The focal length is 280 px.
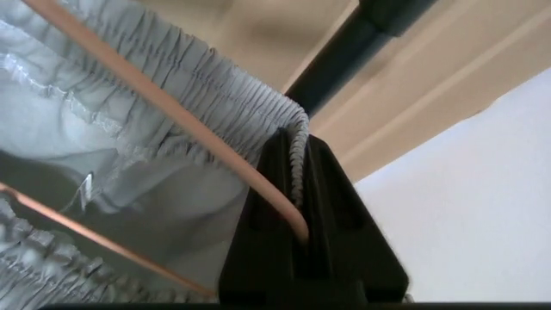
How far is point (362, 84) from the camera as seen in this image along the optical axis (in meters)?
0.58

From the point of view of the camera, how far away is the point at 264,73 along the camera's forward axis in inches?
18.91
